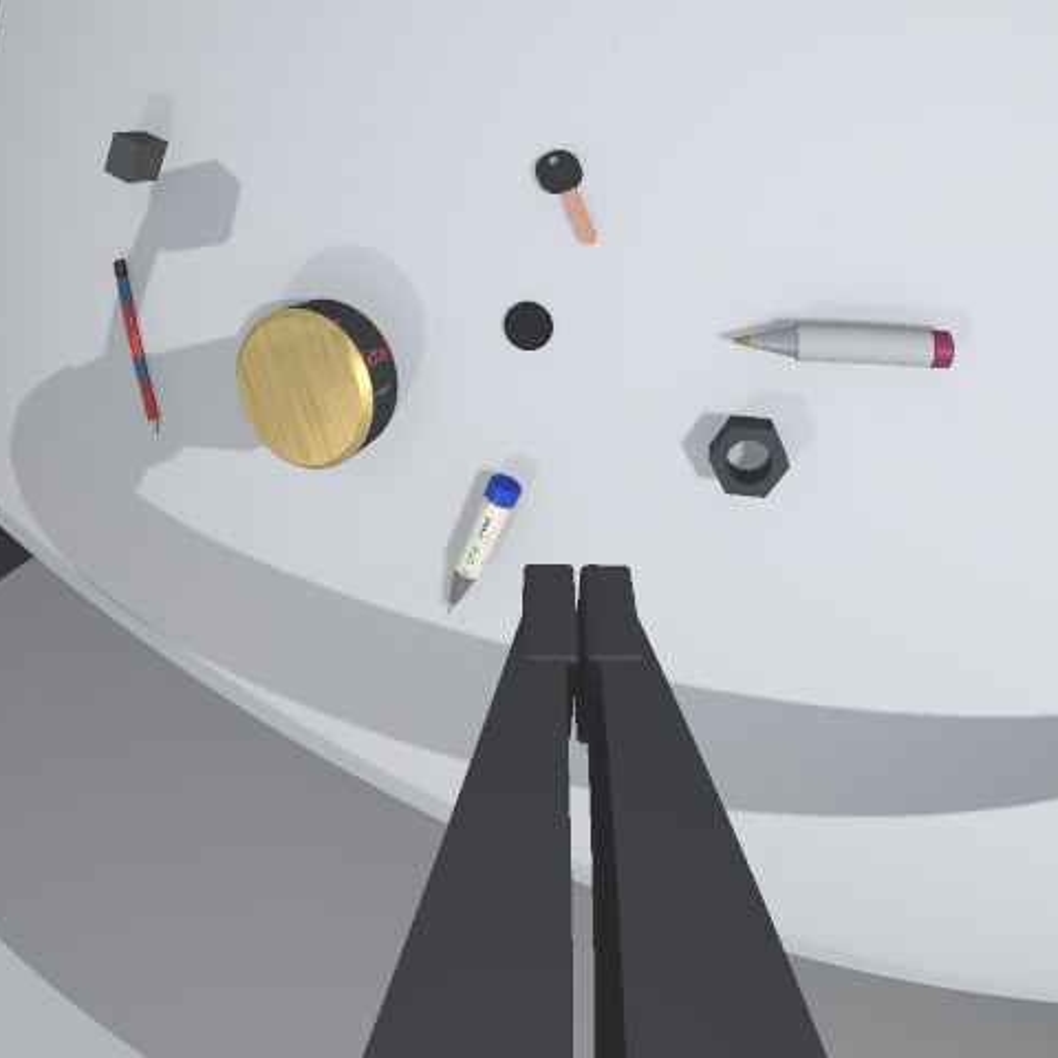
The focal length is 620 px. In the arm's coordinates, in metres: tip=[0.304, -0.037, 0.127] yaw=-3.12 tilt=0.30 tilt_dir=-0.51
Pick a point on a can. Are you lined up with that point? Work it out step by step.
Can: pixel (316, 382)
Spot straight below the gripper: (666, 350)
Gap right in the picture ≈ -0.159 m
Gap up in the picture ≈ -0.018 m
Picture right, in the arm's axes = (cos(yaw), sin(yaw)) = (cos(-3.12), sin(-3.12)) = (-1.000, -0.022)
Picture up, in the arm's axes = (-sin(yaw), cos(yaw)) = (0.022, -1.000)
Move = gap right * picture right + gap up * picture up = -0.159 * (-1.000, -0.022) + (-0.018) * (0.022, -1.000) = (0.159, 0.021) m
New position = tip + move = (0.304, -0.037) + (0.159, 0.021) = (0.463, -0.016) m
Length of the move = sqrt(0.159^2 + 0.021^2) = 0.160 m
Lined up (within 0.02 m)? 0.160 >= 0.02, so no
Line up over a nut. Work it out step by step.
Nut: pixel (748, 477)
Spot straight below the gripper: (666, 350)
Gap right in the picture ≈ 0.043 m
Gap up in the picture ≈ -0.052 m
Picture right, in the arm's axes = (cos(yaw), sin(yaw)) = (cos(-3.12), sin(-3.12)) = (-1.000, -0.022)
Picture up, in the arm's axes = (-sin(yaw), cos(yaw)) = (0.022, -1.000)
Move = gap right * picture right + gap up * picture up = 0.043 * (-1.000, -0.022) + (-0.052) * (0.022, -1.000) = (-0.044, 0.051) m
New position = tip + move = (0.304, -0.037) + (-0.044, 0.051) = (0.260, 0.014) m
Length of the move = sqrt((-0.044)^2 + 0.051^2) = 0.067 m
Already lined up (within 0.02 m)? 0.067 >= 0.02, so no
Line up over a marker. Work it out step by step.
Marker: pixel (858, 344)
Spot straight below the gripper: (666, 350)
Gap right in the picture ≈ 0.080 m
Gap up in the picture ≈ 0.017 m
Picture right, in the arm's axes = (cos(yaw), sin(yaw)) = (cos(-3.12), sin(-3.12)) = (-1.000, -0.022)
Picture up, in the arm's axes = (-sin(yaw), cos(yaw)) = (0.022, -1.000)
Move = gap right * picture right + gap up * picture up = 0.080 * (-1.000, -0.022) + 0.017 * (0.022, -1.000) = (-0.080, -0.019) m
New position = tip + move = (0.304, -0.037) + (-0.080, -0.019) = (0.224, -0.056) m
Length of the move = sqrt((-0.080)^2 + (-0.019)^2) = 0.082 m
Already lined up (within 0.02 m)? 0.082 >= 0.02, so no
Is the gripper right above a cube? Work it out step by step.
Cube: pixel (135, 157)
Spot straight below the gripper: (666, 350)
Gap right in the picture ≈ -0.287 m
Gap up in the picture ≈ 0.115 m
Picture right, in the arm's axes = (cos(yaw), sin(yaw)) = (cos(-3.12), sin(-3.12)) = (-1.000, -0.022)
Picture up, in the arm's axes = (-sin(yaw), cos(yaw)) = (0.022, -1.000)
Move = gap right * picture right + gap up * picture up = -0.287 * (-1.000, -0.022) + 0.115 * (0.022, -1.000) = (0.290, -0.109) m
New position = tip + move = (0.304, -0.037) + (0.290, -0.109) = (0.594, -0.146) m
Length of the move = sqrt(0.290^2 + (-0.109)^2) = 0.310 m
Lined up (within 0.02 m)? 0.310 >= 0.02, so no
